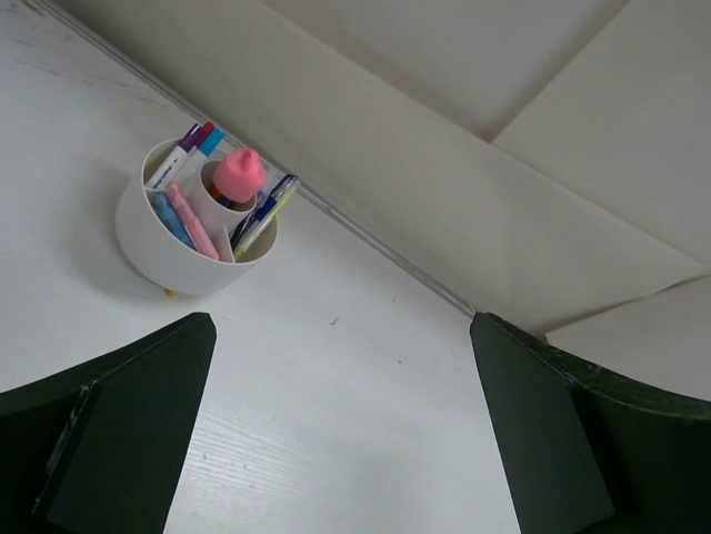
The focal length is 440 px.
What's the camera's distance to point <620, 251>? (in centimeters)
78.4 cm

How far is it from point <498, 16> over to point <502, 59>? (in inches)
2.1 in

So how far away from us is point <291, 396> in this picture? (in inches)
19.9 in

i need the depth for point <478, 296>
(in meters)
0.934 m

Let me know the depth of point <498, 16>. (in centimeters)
52.0 cm

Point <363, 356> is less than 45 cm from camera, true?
no

